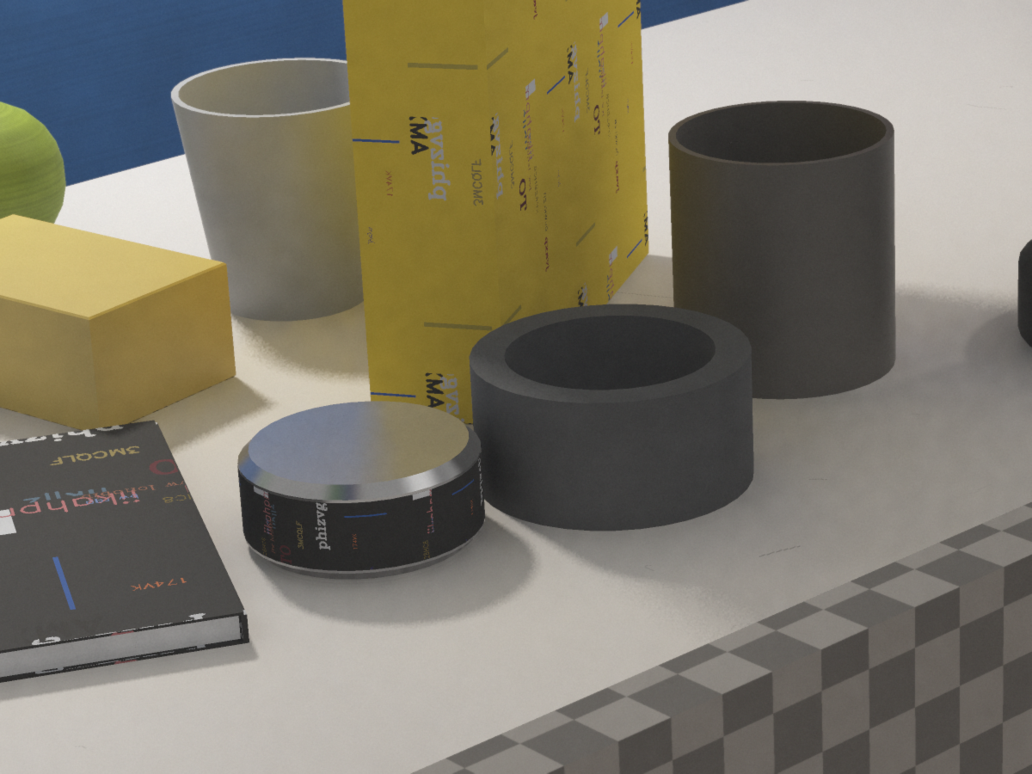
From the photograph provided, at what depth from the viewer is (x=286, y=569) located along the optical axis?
42.57 inches

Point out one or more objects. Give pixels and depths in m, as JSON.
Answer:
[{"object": "box", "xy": [106, 325], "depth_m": 1.198}, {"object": "can", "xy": [361, 489], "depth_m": 1.060}]

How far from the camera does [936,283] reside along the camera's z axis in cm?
132.5

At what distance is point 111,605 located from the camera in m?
1.036

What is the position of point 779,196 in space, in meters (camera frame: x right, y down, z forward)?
(0.099, -0.071, 1.180)

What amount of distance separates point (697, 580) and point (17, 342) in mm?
313

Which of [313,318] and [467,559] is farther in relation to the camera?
[313,318]

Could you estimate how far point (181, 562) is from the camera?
1.065 m

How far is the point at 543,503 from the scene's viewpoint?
43.48 inches

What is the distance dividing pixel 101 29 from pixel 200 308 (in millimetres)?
572

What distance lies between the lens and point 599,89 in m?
1.288

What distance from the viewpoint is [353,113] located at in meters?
1.168

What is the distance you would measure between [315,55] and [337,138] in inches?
23.49

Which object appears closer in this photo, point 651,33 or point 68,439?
point 68,439

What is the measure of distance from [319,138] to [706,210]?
0.589ft

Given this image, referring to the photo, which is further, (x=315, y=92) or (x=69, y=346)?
(x=315, y=92)

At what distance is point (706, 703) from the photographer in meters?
0.666

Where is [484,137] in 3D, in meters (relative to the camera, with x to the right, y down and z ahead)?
(-0.012, -0.092, 1.155)
